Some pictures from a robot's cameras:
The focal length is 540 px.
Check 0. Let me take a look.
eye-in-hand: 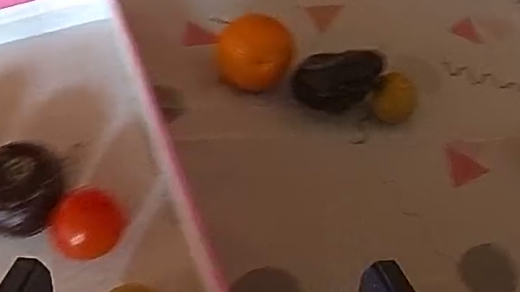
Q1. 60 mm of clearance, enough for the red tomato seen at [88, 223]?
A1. Yes.

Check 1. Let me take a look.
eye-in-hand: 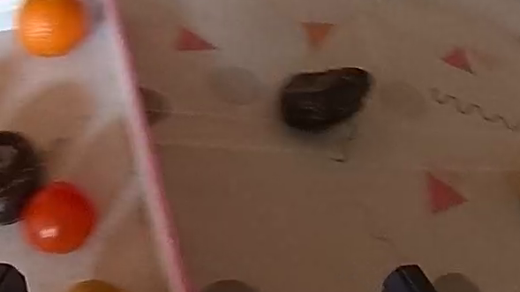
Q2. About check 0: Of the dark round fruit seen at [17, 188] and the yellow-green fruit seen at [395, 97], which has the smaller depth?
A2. The dark round fruit, I think.

